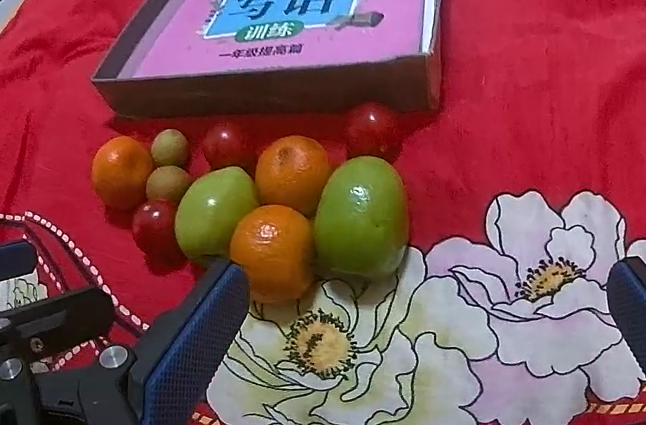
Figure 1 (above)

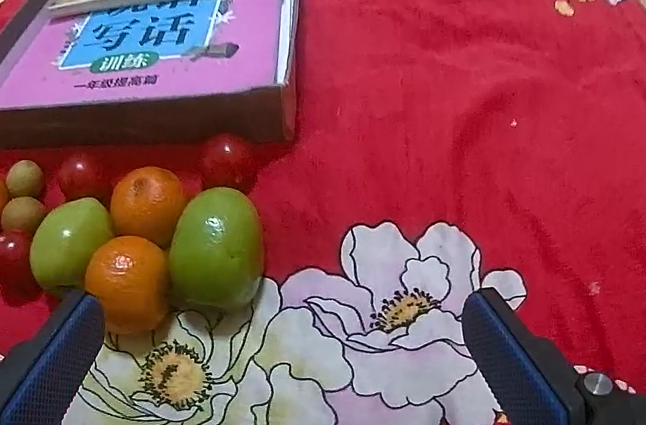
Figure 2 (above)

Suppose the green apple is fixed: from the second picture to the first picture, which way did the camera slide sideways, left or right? Left
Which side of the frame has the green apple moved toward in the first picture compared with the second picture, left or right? Right
